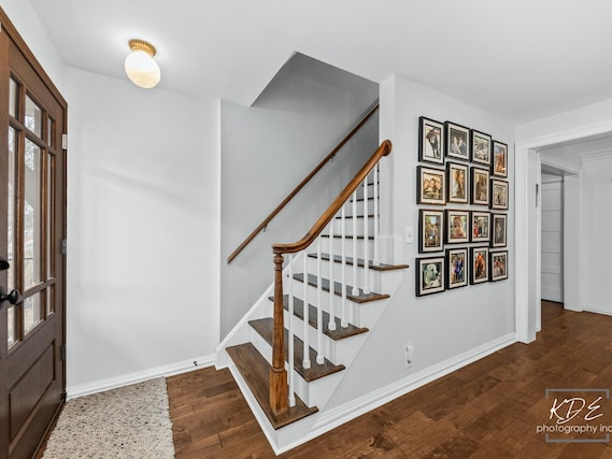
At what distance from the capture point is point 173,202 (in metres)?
2.15

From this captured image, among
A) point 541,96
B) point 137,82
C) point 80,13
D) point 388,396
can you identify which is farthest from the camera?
point 541,96

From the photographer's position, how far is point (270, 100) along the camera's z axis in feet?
8.19

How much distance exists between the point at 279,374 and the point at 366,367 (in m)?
0.63

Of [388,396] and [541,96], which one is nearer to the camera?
[388,396]

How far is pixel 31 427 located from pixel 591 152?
615 centimetres

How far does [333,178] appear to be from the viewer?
2.92 m

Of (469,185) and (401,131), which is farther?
(469,185)

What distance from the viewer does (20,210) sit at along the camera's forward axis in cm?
122

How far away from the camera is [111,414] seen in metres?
1.65

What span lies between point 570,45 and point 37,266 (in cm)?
323

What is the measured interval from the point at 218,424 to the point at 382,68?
248 cm

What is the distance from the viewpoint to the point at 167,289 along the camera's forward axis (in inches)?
84.0

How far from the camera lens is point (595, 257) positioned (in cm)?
406

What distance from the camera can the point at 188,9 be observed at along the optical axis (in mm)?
1358

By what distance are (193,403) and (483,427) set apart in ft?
5.88

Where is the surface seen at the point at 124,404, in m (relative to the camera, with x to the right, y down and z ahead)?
(-1.19, 1.14, 1.75)

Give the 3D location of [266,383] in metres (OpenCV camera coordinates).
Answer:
(-0.26, 0.99, 1.79)

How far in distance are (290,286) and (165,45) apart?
1.62 m

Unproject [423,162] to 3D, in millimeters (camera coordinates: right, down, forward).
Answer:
(869, -500, 2128)

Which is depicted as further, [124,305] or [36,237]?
[124,305]

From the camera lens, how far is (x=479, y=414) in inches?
71.0

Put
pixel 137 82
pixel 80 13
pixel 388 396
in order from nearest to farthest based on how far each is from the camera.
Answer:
pixel 80 13, pixel 137 82, pixel 388 396
